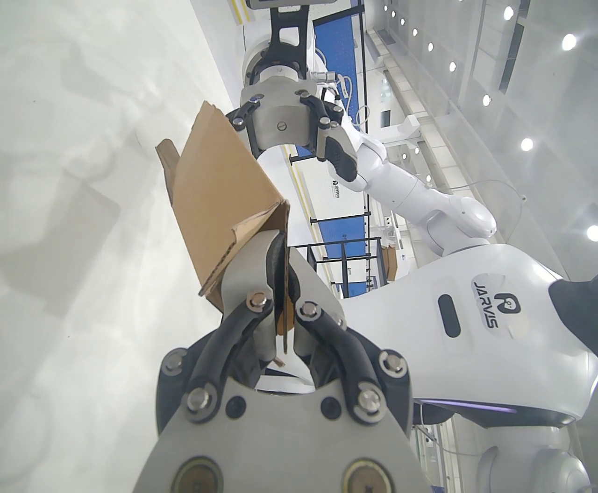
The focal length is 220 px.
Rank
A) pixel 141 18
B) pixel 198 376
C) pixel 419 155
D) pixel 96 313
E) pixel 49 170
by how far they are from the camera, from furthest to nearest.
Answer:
pixel 419 155, pixel 141 18, pixel 96 313, pixel 49 170, pixel 198 376

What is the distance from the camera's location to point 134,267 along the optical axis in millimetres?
266

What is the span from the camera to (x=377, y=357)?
0.237ft

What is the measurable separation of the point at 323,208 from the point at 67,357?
12.988 feet

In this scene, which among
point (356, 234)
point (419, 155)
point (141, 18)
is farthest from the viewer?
point (419, 155)

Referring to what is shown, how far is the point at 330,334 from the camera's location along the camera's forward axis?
0.077 metres

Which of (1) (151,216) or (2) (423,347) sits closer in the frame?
(1) (151,216)

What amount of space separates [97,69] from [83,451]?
15.50 inches

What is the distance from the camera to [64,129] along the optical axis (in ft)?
0.650

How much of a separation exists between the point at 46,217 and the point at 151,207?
0.122m

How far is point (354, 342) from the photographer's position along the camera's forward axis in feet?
0.242

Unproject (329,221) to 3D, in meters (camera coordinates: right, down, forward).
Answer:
(0.789, -0.518, 4.021)

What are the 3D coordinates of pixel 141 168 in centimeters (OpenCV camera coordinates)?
(-18.9, -10.8, 28.6)

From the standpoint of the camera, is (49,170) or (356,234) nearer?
(49,170)

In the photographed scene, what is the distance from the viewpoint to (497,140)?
143.52 inches

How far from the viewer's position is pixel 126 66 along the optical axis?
10.47 inches

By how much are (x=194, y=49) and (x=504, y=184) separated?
5.152 metres

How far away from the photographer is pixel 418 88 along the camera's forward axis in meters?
5.202

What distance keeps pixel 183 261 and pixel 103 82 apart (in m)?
0.245

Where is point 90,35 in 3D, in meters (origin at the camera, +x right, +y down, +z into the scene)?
(-0.218, -0.241, 0.218)

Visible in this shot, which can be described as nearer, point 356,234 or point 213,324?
point 213,324

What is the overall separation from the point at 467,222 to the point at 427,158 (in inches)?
228.30

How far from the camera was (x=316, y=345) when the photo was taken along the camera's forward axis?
3.15 inches
